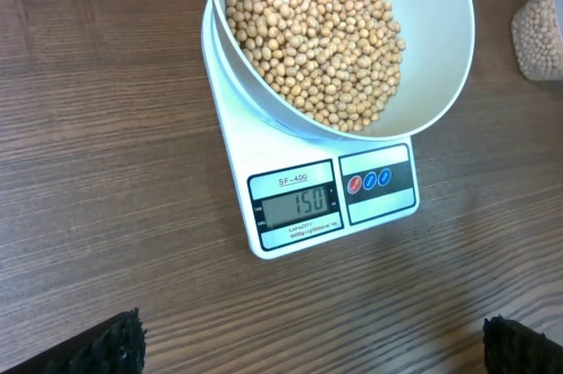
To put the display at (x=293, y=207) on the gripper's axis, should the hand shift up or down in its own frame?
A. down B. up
A.
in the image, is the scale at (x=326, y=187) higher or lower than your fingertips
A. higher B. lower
A.
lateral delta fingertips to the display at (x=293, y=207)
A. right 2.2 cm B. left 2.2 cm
B.
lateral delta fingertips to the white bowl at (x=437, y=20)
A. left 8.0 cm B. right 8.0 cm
B.
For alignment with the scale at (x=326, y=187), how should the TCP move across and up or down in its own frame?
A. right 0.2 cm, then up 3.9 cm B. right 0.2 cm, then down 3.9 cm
B.
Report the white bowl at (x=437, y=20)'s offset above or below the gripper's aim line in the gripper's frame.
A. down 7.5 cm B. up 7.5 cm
B.
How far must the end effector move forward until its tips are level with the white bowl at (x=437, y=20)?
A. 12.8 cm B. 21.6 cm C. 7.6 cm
B.
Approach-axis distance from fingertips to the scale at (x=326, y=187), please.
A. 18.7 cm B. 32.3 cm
A.
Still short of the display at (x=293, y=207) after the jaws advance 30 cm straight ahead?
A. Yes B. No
B.
